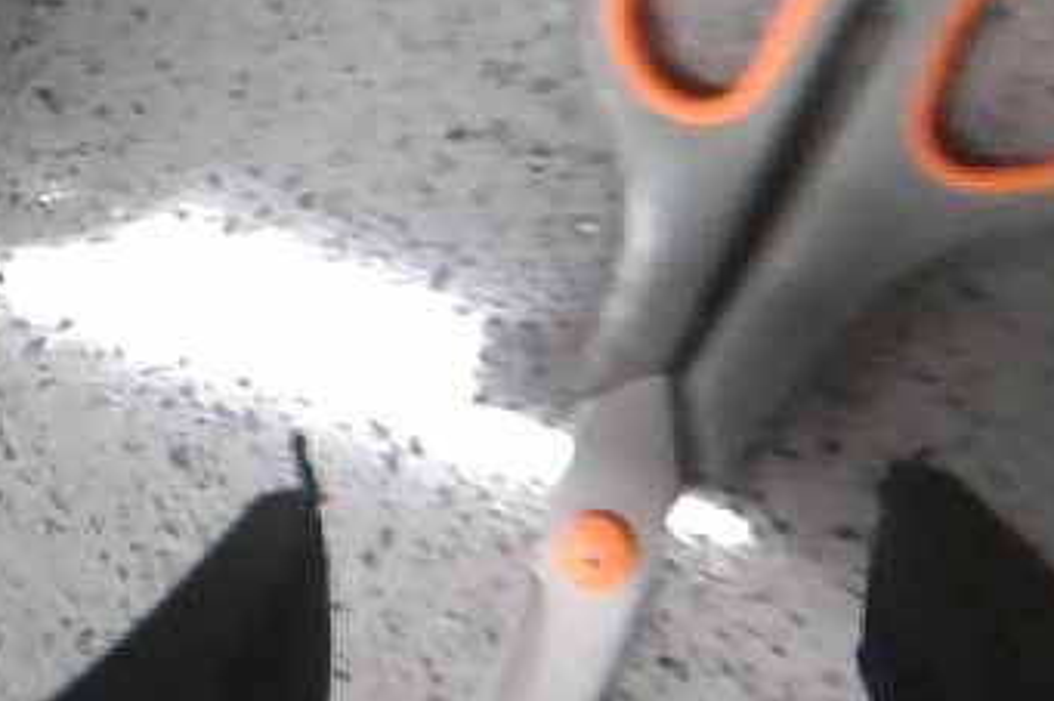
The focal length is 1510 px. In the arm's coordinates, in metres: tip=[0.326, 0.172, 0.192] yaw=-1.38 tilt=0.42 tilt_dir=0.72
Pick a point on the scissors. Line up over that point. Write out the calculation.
Scissors: pixel (768, 226)
Going straight down, the gripper lands at: (738, 438)
Gap right in the image ~ 0.005 m
Gap up in the image ~ 0.026 m
Image right, in the arm's axes = (cos(yaw), sin(yaw)) = (cos(-1.38), sin(-1.38)) = (0.190, -0.982)
Image up, in the arm's axes = (-sin(yaw), cos(yaw)) = (0.982, 0.190)
Move = gap right * image right + gap up * image up = 0.005 * (0.190, -0.982) + 0.026 * (0.982, 0.190) = (0.026, 0.000) m
Target = tip + move = (0.326, 0.172) + (0.026, 0.000) = (0.352, 0.172) m
Length of the move = sqrt(0.026**2 + 0.000**2) = 0.026 m
Lined up before the move (within 0.02 m)? 0.026 >= 0.02, so no
